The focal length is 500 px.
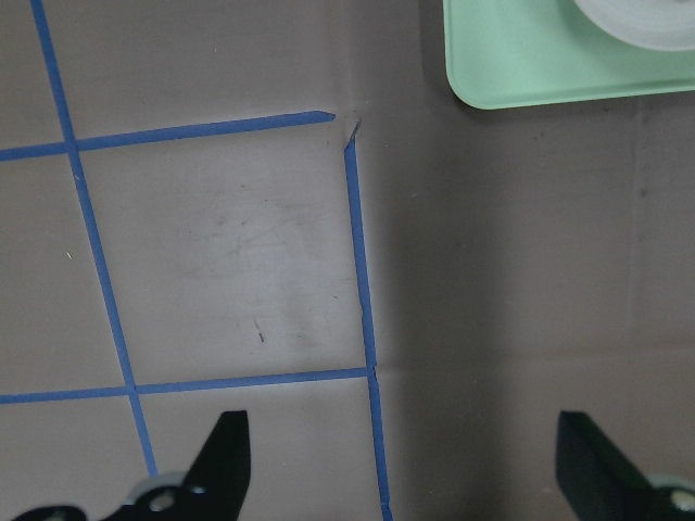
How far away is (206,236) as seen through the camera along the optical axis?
459mm

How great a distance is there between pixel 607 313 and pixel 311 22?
0.366 m

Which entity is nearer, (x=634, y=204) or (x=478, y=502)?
(x=634, y=204)

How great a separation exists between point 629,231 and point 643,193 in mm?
34

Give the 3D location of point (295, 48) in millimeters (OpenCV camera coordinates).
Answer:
(-47, -175, 415)

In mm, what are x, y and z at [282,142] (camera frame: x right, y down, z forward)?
(-60, -101, 435)

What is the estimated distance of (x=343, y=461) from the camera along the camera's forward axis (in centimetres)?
51.6

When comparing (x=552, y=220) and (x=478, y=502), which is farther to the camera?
(x=478, y=502)

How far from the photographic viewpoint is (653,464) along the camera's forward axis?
0.502m

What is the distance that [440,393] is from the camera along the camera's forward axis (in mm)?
492

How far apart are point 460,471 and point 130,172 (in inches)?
17.01

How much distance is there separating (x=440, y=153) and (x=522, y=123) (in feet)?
0.238

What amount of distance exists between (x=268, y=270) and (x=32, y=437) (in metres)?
0.320

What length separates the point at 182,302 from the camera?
477 millimetres

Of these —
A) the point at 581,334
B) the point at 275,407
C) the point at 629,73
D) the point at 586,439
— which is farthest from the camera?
the point at 275,407

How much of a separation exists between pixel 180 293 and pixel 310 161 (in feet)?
0.578

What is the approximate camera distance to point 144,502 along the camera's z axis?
0.101 metres

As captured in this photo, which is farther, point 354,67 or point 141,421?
point 141,421

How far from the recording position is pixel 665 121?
41.8 cm

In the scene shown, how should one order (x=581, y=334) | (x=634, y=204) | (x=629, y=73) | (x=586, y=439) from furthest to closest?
(x=581, y=334) > (x=634, y=204) > (x=629, y=73) > (x=586, y=439)

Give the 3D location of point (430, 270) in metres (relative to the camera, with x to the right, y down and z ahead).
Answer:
(0.072, 0.010, 0.460)

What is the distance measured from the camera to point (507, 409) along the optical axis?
19.41 inches

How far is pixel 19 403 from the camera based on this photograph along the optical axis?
51.5cm
